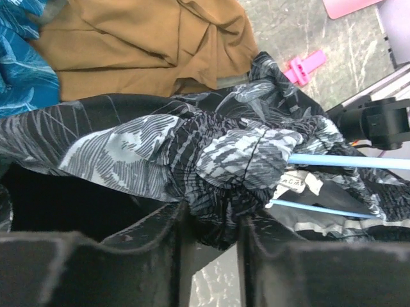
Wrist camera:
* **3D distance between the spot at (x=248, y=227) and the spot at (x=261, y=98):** 397mm
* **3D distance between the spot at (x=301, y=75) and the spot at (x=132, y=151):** 462mm
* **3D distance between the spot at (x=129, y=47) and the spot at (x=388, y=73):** 592mm
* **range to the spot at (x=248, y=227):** 87mm
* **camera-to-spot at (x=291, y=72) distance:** 504mm
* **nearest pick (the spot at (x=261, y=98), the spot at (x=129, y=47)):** the spot at (x=129, y=47)
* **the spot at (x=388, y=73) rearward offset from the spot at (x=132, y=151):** 499mm
